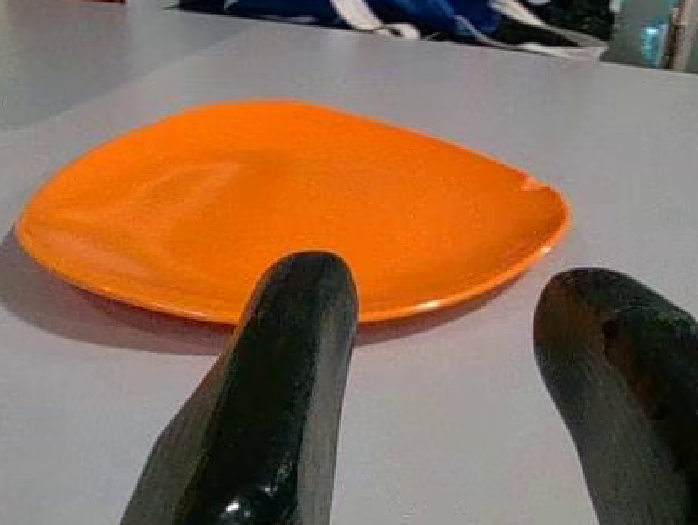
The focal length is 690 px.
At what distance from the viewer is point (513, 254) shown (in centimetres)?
26.7

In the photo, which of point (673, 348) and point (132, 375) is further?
point (132, 375)

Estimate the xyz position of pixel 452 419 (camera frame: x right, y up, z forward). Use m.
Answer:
(0.030, -0.045, 0.195)

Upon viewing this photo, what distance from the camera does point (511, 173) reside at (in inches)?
13.30

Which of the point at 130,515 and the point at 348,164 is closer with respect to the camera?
the point at 130,515

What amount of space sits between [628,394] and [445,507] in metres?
0.11

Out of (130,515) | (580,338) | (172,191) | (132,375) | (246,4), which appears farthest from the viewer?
(246,4)

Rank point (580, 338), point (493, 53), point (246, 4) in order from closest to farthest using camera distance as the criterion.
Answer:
point (580, 338) → point (493, 53) → point (246, 4)

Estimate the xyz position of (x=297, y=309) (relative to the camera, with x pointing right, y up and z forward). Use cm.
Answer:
(-0.6, -0.5, 8.0)

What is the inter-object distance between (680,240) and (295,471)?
0.983ft

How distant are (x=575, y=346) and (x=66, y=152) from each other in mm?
334

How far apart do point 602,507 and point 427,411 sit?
0.12 metres

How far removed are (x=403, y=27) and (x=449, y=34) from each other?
0.10 meters

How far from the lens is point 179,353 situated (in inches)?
8.56

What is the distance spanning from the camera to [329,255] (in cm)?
9.7

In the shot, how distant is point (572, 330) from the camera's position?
8.8cm

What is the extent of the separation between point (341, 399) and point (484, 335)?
0.15 meters

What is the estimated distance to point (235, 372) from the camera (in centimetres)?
7.0

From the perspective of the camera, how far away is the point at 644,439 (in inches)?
2.65

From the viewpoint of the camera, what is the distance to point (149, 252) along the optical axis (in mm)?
269

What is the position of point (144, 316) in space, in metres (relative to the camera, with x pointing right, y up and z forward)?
(-0.068, -0.018, 0.233)

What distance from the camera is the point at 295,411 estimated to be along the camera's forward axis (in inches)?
2.56

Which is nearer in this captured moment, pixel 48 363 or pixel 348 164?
pixel 48 363
